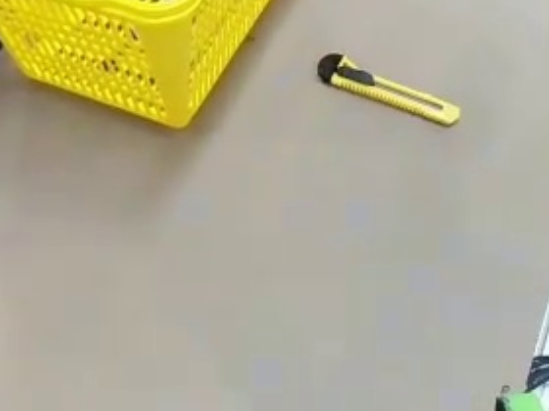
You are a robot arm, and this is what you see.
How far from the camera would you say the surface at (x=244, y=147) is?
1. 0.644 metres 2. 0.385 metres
1. 0.644 metres
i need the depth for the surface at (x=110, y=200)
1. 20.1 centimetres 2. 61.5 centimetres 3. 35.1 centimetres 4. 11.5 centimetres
2. 61.5 centimetres
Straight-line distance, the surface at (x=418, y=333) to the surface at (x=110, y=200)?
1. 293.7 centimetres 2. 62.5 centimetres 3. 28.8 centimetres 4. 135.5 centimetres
3. 28.8 centimetres
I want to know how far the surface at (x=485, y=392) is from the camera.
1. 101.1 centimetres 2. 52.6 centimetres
2. 52.6 centimetres
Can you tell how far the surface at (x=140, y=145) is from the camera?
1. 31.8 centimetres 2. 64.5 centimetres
2. 64.5 centimetres
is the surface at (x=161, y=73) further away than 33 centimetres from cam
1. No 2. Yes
2. Yes
